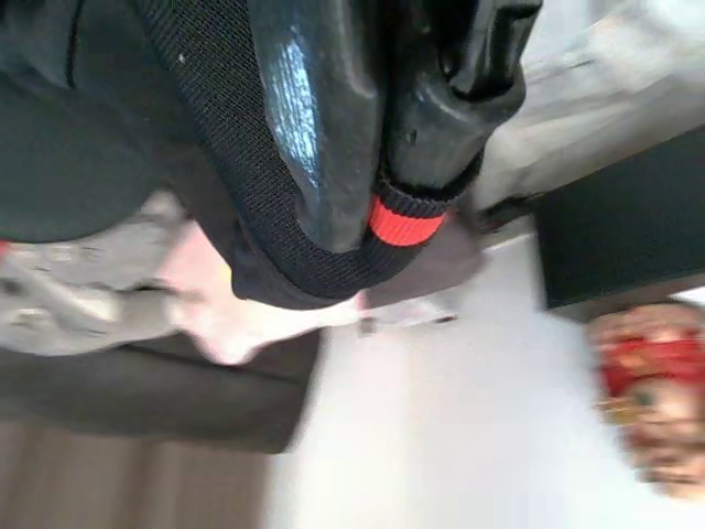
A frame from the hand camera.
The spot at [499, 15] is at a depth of 7.1 centimeters.
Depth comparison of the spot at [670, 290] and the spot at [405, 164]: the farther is the spot at [670, 290].
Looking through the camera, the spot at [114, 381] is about 91.8 centimeters away.
